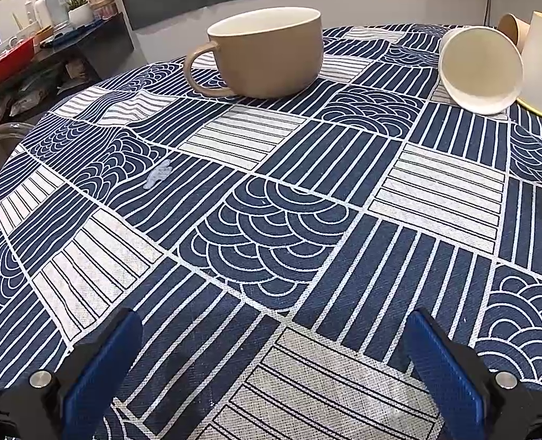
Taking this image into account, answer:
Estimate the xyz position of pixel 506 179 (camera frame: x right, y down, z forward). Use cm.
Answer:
(15.2, -2.6, 16.8)

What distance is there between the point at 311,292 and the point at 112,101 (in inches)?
13.38

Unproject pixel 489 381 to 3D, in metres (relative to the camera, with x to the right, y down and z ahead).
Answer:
(0.057, 0.042, 0.063)

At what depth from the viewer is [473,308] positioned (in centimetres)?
12.0

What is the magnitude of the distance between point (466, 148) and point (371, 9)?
35.64 inches

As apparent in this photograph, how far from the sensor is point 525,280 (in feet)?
0.400

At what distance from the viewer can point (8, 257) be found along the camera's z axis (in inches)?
7.41

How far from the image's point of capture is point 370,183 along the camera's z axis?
0.601 feet

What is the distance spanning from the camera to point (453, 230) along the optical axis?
5.94 inches

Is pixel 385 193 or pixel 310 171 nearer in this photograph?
pixel 385 193

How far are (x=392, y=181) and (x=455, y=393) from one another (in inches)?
5.26

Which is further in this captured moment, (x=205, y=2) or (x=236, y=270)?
(x=205, y=2)

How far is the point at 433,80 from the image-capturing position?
0.887 ft

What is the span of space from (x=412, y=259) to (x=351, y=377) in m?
0.064

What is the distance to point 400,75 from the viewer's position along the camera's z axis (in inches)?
11.18

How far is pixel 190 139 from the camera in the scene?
0.815 feet

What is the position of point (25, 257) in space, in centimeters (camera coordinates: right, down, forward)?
(-17.7, 2.7, 18.5)

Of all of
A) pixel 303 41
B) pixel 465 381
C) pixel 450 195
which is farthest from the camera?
pixel 303 41

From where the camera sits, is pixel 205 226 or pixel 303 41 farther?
pixel 303 41

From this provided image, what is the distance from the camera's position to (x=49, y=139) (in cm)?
32.1

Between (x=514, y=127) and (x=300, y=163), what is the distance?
0.186 metres

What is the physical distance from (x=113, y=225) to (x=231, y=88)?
0.155 meters

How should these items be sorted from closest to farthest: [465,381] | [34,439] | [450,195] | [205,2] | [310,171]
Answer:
1. [34,439]
2. [465,381]
3. [450,195]
4. [310,171]
5. [205,2]
